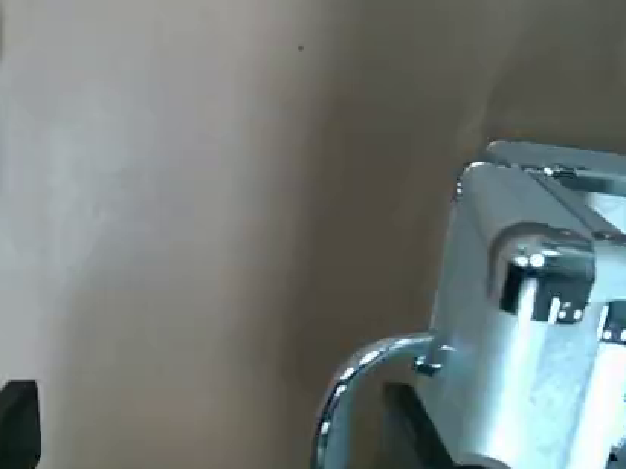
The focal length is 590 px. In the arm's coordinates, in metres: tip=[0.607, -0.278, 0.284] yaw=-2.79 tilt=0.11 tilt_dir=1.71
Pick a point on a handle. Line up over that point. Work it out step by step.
Handle: pixel (329, 459)
Where the gripper would land: (250, 176)
Gap right in the picture: about 0.040 m
Gap up in the picture: about -0.079 m
Picture right, in the arm's axes = (cos(yaw), sin(yaw)) = (cos(-2.79), sin(-2.79)) = (-0.939, -0.344)
Picture up, in the arm's axes = (-sin(yaw), cos(yaw)) = (0.344, -0.939)
Move = gap right * picture right + gap up * picture up = 0.040 * (-0.939, -0.344) + (-0.079) * (0.344, -0.939) = (-0.065, 0.060) m
Target = tip + move = (0.607, -0.278) + (-0.065, 0.060) = (0.542, -0.218) m
Length of the move = sqrt((-0.065)^2 + 0.060^2) = 0.088 m
Lined up to begin with (within 0.02 m)? 0.088 >= 0.02, so no
